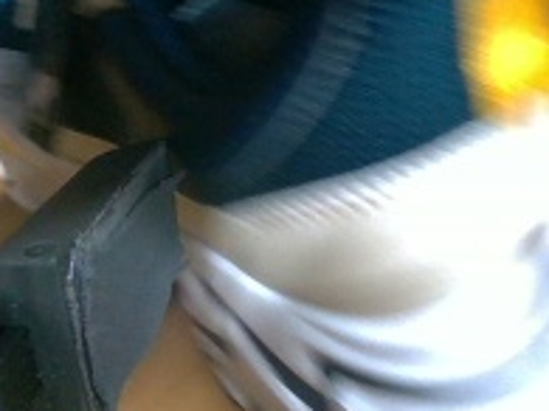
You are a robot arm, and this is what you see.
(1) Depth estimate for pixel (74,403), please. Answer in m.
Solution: Roughly 0.077 m
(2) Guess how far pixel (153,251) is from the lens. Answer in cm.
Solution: Roughly 9.6 cm
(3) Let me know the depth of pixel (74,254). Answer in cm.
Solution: Roughly 7.3 cm
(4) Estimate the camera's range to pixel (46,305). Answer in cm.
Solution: Roughly 7.2 cm
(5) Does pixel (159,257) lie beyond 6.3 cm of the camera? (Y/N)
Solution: Y
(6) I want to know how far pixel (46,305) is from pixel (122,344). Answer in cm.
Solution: Roughly 1.6 cm
